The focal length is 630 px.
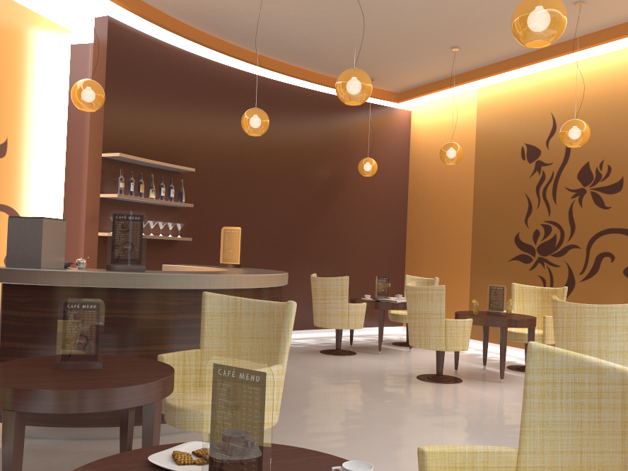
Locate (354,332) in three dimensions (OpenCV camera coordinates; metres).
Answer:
(0.67, 1.59, 10.30)

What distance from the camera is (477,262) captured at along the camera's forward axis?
9.35 meters

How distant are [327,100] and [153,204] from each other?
3.58m

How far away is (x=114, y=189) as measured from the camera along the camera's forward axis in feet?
23.2

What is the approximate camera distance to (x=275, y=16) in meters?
7.31

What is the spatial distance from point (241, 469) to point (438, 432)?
3437 millimetres

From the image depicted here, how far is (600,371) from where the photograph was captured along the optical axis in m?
1.85

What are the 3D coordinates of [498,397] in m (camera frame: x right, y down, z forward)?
(1.73, 1.52, 5.87)

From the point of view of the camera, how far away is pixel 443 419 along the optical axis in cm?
499

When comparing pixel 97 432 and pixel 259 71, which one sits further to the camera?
pixel 259 71

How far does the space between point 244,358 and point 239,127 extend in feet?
18.3

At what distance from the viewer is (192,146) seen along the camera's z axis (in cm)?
814

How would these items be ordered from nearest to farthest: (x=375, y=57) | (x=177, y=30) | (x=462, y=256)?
1. (x=177, y=30)
2. (x=375, y=57)
3. (x=462, y=256)

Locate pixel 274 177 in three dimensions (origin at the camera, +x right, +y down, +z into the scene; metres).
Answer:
(-0.58, -0.85, 9.23)

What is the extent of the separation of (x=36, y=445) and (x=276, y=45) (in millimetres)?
5987

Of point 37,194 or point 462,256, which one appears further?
point 462,256

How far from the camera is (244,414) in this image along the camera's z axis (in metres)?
1.46

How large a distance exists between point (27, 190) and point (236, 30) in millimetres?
3147

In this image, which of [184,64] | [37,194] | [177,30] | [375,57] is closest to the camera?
[37,194]

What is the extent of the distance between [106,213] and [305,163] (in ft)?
11.6

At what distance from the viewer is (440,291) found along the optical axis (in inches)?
248

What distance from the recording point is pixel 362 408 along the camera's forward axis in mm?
5222

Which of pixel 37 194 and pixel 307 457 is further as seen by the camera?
pixel 37 194
